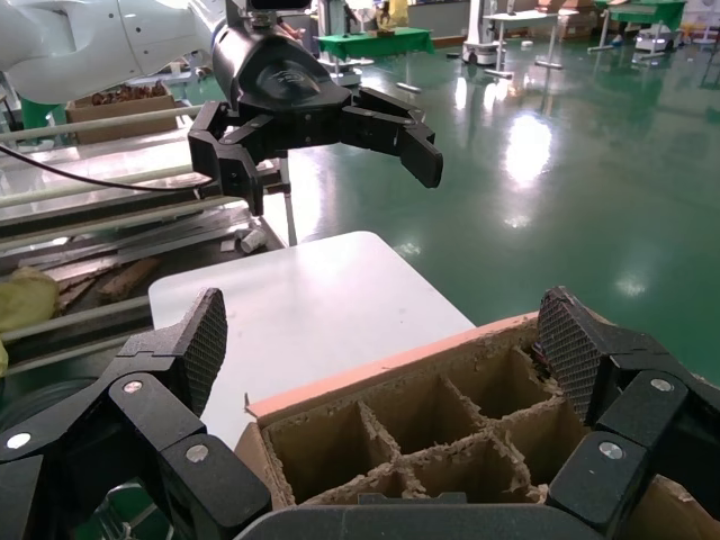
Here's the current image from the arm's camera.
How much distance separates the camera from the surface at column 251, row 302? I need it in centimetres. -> 106.6 centimetres
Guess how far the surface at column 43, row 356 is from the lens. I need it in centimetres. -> 155.2 centimetres
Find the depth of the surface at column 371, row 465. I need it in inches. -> 18.2 inches
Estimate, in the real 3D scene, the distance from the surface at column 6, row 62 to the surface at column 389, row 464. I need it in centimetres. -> 54.8 centimetres
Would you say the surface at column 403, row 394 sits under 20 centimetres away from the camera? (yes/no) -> no
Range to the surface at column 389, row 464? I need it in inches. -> 16.7 inches
